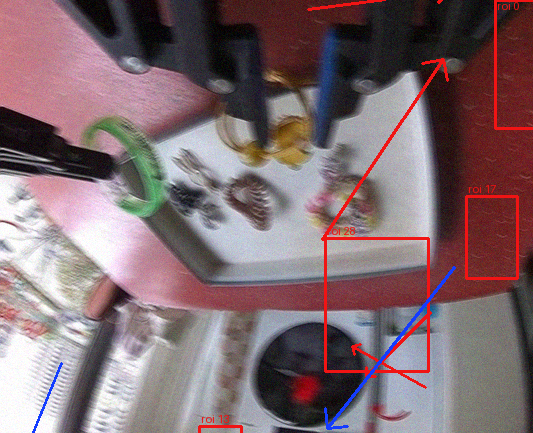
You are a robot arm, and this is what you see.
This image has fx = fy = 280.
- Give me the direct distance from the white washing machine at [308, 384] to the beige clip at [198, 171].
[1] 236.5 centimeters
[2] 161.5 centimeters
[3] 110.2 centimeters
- [3] 110.2 centimeters
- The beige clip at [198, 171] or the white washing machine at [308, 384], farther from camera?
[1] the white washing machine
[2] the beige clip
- [1] the white washing machine
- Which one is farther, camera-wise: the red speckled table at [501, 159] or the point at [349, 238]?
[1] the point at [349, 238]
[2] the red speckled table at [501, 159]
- [1] the point at [349, 238]
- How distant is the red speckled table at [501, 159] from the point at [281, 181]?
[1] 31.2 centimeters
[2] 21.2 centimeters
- [2] 21.2 centimeters
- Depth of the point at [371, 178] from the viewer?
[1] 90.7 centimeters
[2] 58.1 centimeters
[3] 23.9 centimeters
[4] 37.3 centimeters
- [3] 23.9 centimeters
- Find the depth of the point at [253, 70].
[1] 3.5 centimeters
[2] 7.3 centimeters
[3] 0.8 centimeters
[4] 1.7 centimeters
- [2] 7.3 centimeters
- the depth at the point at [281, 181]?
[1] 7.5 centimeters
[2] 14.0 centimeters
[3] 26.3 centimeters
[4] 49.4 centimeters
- [3] 26.3 centimeters
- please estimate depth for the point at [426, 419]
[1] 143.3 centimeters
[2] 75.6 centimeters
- [2] 75.6 centimeters
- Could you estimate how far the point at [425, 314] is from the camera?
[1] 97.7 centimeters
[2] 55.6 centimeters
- [1] 97.7 centimeters
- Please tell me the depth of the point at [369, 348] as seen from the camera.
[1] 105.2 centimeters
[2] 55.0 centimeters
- [1] 105.2 centimeters
